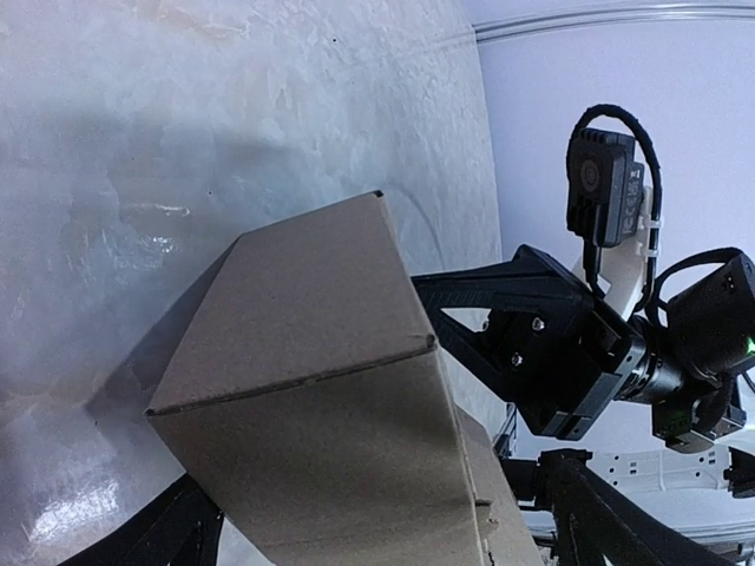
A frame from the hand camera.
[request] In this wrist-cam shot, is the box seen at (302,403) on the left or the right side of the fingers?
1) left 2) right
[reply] 1)
